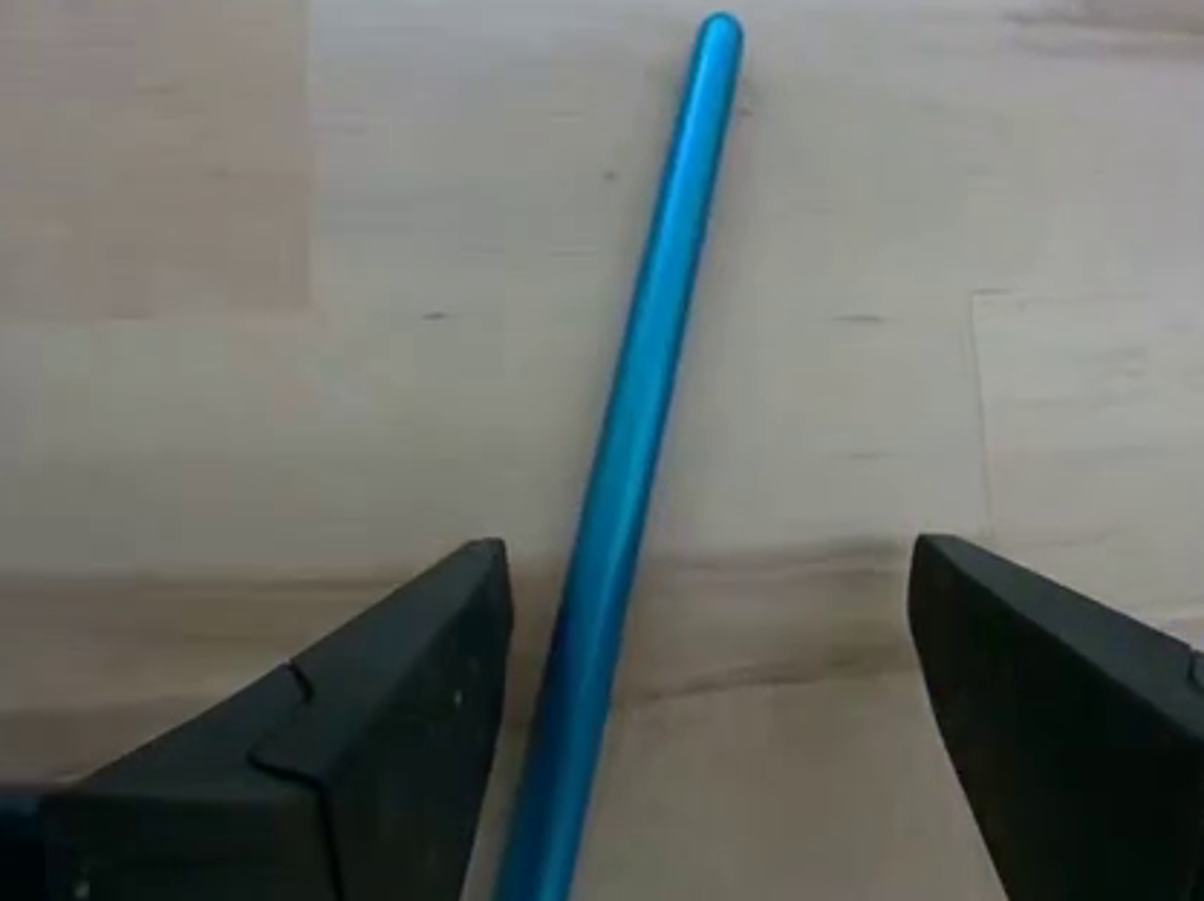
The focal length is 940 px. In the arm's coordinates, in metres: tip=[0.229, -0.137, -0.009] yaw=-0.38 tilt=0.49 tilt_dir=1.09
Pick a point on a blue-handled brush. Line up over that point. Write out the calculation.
Blue-handled brush: at (639, 382)
Where the gripper would land: (724, 596)
Offset right in the picture ≈ -0.011 m
Offset up in the picture ≈ 0.026 m
Picture right, in the arm's axes = (cos(yaw), sin(yaw)) = (cos(-0.38), sin(-0.38)) = (0.929, -0.371)
Picture up, in the arm's axes = (-sin(yaw), cos(yaw)) = (0.371, 0.929)
Move = offset right × picture right + offset up × picture up = -0.011 × (0.929, -0.371) + 0.026 × (0.371, 0.929) = (-0.001, 0.028) m
Goal = tip + move = (0.229, -0.137) + (-0.001, 0.028) = (0.228, -0.109) m
Distance to move = √((-0.001)² + 0.028²) = 0.028 m
Already lined up (within 0.02 m)? 0.028 ≥ 0.02, so no
